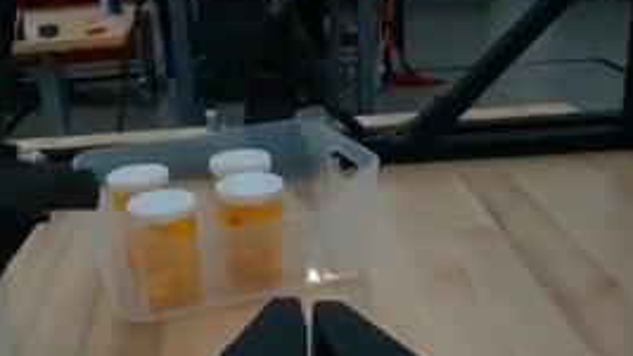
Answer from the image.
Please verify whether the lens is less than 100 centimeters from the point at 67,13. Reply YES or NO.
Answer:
NO
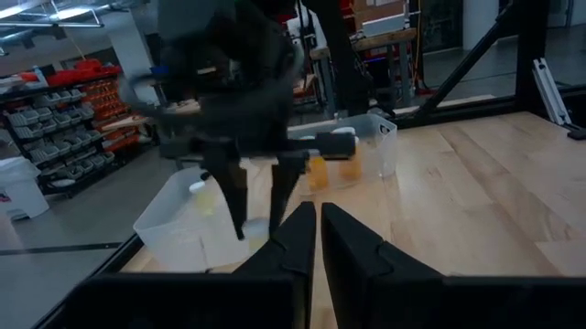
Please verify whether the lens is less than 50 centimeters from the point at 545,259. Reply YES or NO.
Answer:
YES
